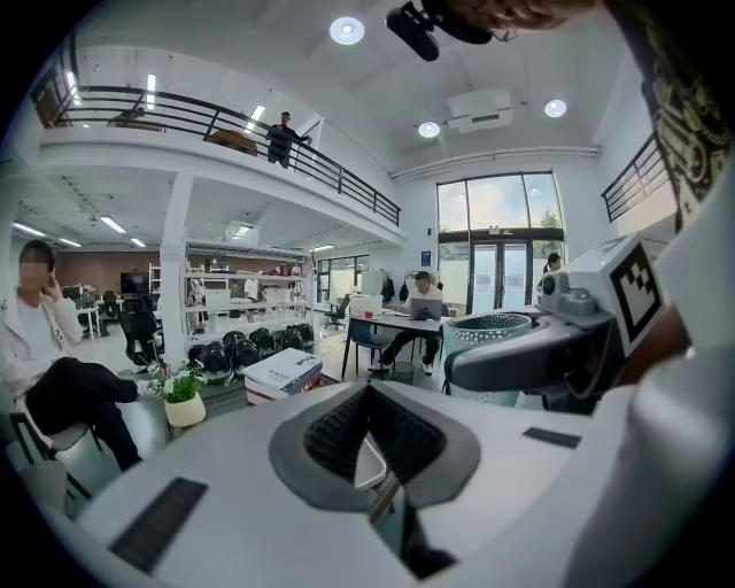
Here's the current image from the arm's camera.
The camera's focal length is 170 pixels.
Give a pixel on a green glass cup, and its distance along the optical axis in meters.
no green glass cup in view
